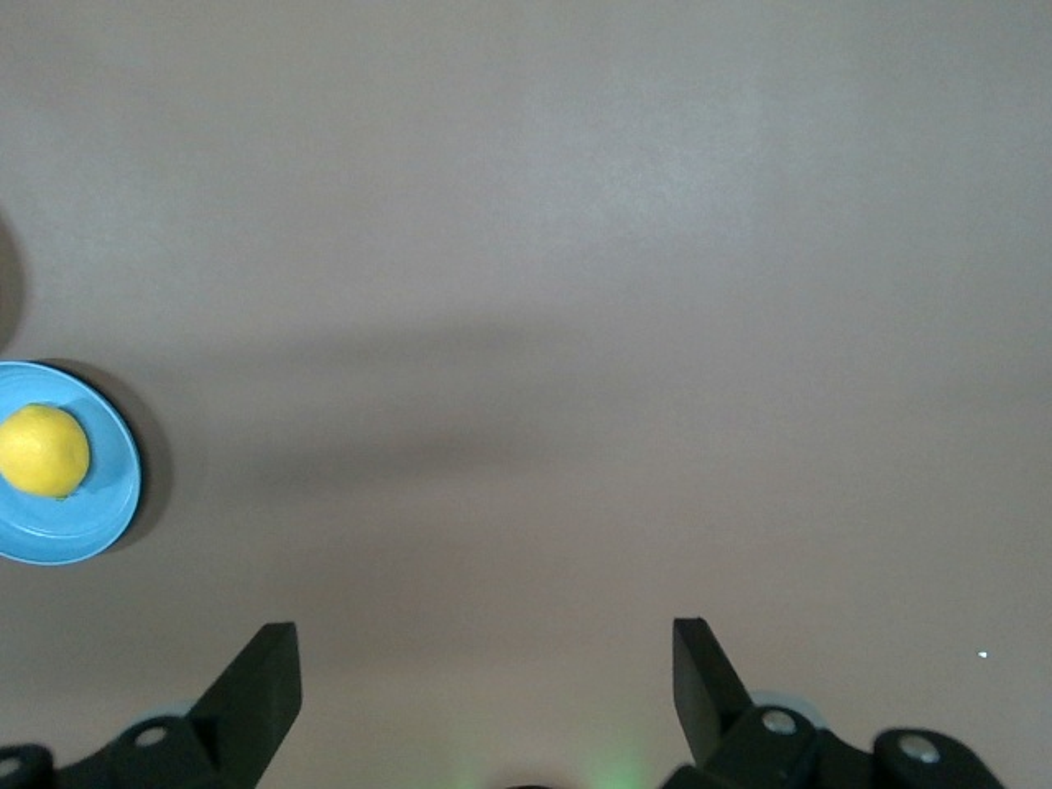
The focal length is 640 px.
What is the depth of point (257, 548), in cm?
61.9
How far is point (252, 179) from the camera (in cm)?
53.9
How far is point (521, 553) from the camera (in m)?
0.613
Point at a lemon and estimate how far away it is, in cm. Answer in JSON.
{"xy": [41, 449], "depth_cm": 54.5}
